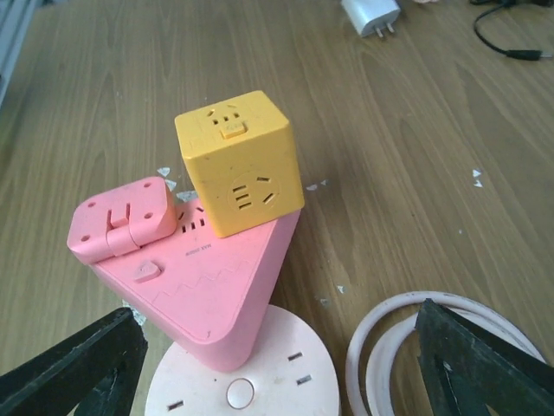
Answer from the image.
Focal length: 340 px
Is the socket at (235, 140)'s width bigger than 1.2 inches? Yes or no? yes
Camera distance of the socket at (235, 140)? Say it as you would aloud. seven inches
